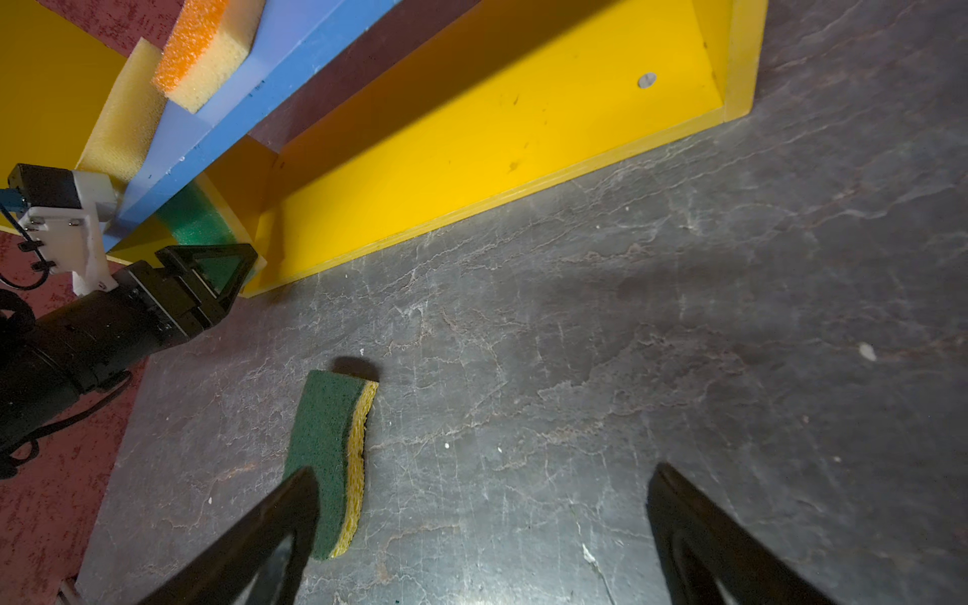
[request] The dark green sponge seen at (x=324, y=445) right of the gripper? Answer yes or no.
[reply] No.
[request] How far past the fingertips, in the pointing direction, is the bright green sponge seen at (x=193, y=222)? No need to be exact. Tell me briefly.
[reply] Estimated 26 cm.
[request] The dark green sponge seen at (x=324, y=445) — depth? No need to be exact. Answer in a sentence.
[reply] The depth is 25 cm.
[request] how far is the bright green sponge seen at (x=193, y=222) off the gripper centerline, left or right? No need to be exact. Tell me briefly.
[reply] Should be 28 cm left.
